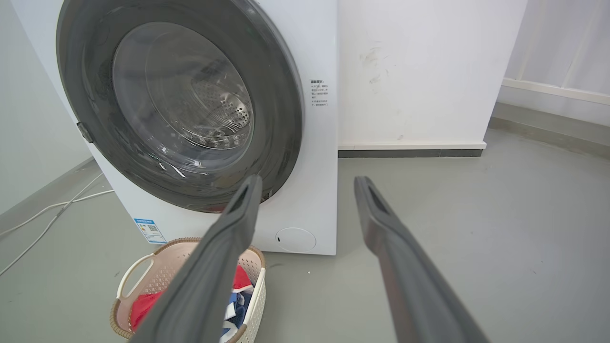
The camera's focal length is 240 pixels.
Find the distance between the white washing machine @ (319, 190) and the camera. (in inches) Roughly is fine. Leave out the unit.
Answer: 21
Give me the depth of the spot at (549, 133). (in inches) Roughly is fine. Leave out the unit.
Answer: 44
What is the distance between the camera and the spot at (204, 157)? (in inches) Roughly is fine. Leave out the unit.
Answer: 22
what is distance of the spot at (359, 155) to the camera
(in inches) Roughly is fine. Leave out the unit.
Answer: 45
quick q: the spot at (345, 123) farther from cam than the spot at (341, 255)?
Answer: Yes.
